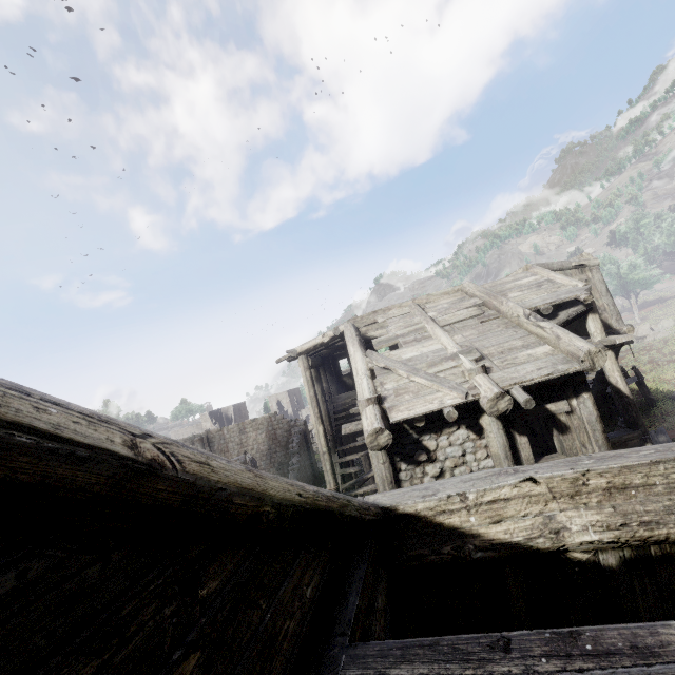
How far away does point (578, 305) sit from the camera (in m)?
9.98

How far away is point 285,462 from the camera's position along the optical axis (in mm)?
32219

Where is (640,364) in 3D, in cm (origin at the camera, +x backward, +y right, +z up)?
(-2650, 2381, -211)

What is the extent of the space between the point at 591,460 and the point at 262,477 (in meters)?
3.55

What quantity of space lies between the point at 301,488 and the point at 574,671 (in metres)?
1.58

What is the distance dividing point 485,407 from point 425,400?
123 cm

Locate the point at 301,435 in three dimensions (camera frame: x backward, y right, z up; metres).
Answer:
(-31.30, -3.37, -9.05)

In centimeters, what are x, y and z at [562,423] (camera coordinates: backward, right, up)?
(-751, 501, -191)

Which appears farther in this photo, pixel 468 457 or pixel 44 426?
pixel 468 457

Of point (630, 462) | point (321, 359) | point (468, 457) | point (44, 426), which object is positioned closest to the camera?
point (44, 426)

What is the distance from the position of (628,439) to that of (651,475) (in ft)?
27.3

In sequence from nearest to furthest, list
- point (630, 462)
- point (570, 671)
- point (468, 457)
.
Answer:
point (570, 671)
point (630, 462)
point (468, 457)

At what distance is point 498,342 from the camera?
344 inches

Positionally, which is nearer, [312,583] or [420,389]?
[312,583]

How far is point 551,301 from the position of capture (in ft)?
32.3

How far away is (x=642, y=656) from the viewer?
5.04 ft

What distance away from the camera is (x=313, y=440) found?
166ft

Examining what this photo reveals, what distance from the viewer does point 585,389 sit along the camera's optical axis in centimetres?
756

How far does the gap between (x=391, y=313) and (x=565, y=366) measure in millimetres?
6243

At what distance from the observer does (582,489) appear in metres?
3.39

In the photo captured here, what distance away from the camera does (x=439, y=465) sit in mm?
7547

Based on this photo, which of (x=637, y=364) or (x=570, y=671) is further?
(x=637, y=364)

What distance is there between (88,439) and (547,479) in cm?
396
